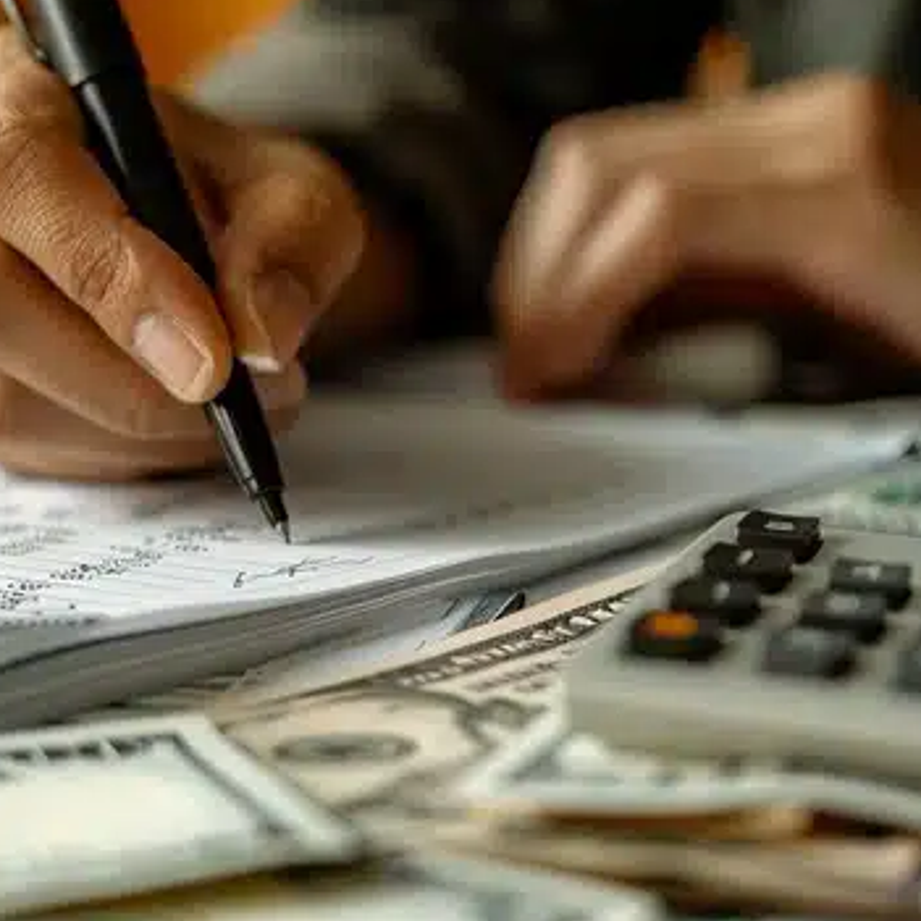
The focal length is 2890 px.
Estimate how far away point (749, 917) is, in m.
0.40
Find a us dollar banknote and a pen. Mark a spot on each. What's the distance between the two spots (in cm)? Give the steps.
Us dollar banknote: at (426, 707), depth ≈ 45.9 cm
Pen: at (103, 90), depth ≈ 57.0 cm
Offset across the image ≈ 12.9 cm
Depth offset = 57.0 - 45.9 = 11.1 cm
Total distance = √(offset across the image² + depth offset²) = √(12.9² + 11.1²) = 17.0 cm
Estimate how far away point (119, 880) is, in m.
0.40
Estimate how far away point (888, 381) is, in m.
0.71
